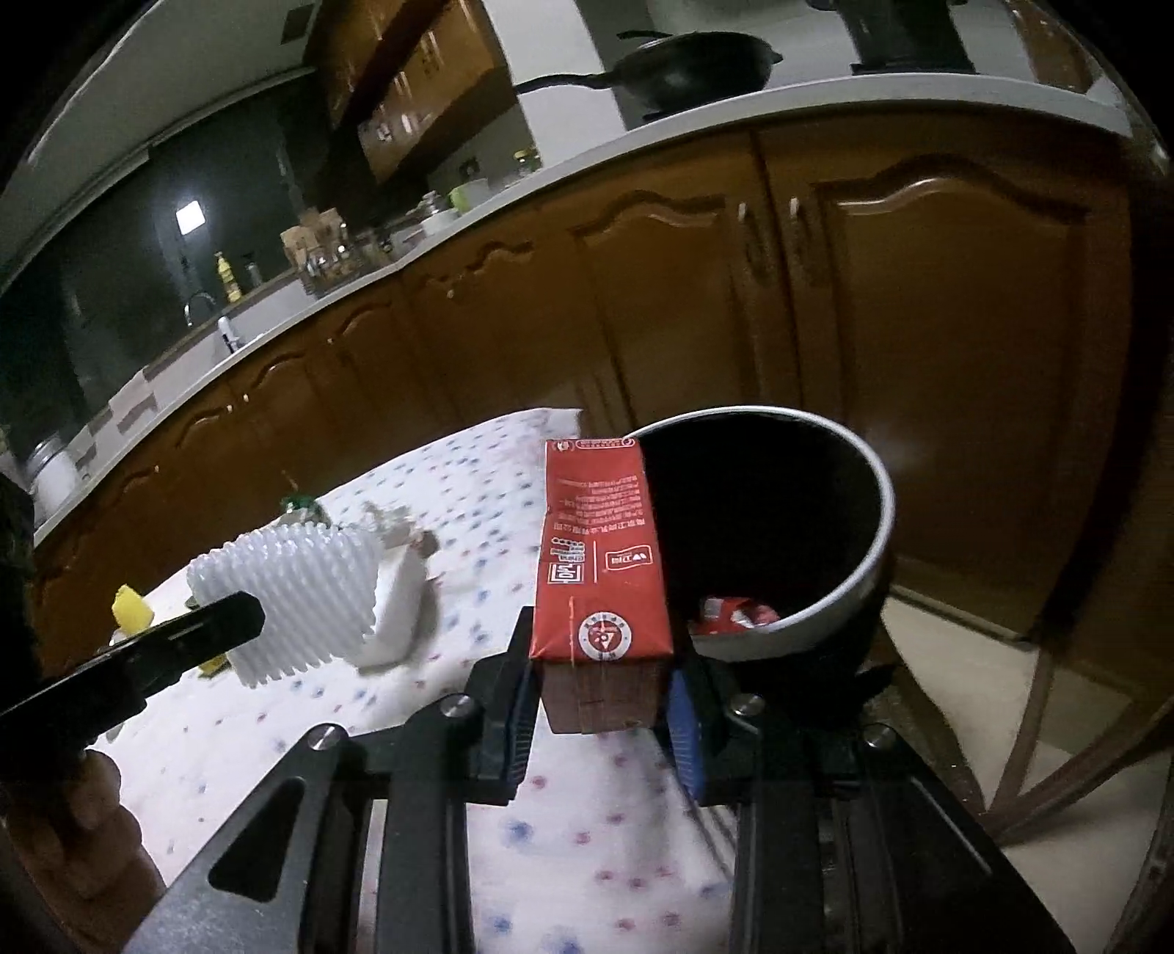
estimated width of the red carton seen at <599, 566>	3 cm
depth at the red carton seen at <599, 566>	11 cm
